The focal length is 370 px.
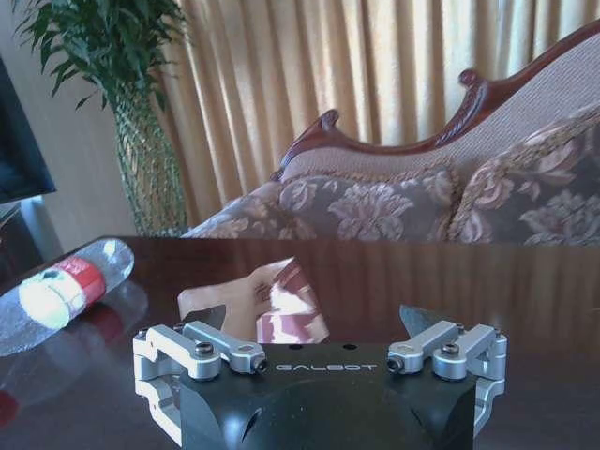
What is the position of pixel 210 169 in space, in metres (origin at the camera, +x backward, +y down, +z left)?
(-2.624, -0.414, 0.614)

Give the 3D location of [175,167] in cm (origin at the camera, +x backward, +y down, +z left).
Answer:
(-202.3, -33.0, 66.6)

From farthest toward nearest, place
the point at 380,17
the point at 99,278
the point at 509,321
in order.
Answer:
1. the point at 380,17
2. the point at 99,278
3. the point at 509,321

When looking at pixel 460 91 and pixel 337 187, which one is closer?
pixel 337 187

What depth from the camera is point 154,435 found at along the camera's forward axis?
0.812ft

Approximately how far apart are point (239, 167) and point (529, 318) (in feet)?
7.71

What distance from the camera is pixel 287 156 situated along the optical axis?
1.77 meters

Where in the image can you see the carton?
(282,302)

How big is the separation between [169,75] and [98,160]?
794mm

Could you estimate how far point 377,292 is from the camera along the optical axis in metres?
0.36

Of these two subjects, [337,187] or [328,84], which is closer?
[337,187]

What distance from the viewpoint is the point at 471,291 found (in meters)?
0.33

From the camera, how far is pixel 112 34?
5.405 feet

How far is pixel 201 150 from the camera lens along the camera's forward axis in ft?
8.49

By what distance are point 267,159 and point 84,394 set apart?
2.25 m

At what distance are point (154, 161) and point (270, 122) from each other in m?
0.80

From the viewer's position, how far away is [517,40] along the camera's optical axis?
66.47 inches

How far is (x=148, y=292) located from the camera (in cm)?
44.6

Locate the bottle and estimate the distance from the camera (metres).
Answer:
[66, 290], 0.389 metres
